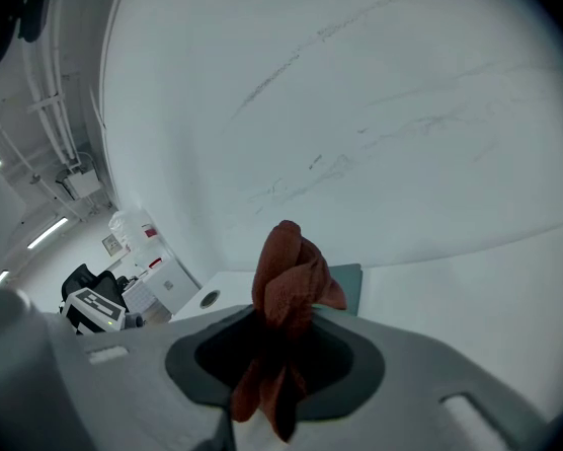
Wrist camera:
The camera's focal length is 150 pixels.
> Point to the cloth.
column 291, row 281
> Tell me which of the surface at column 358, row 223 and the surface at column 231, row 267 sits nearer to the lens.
The surface at column 358, row 223.
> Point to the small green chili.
Not in this picture.
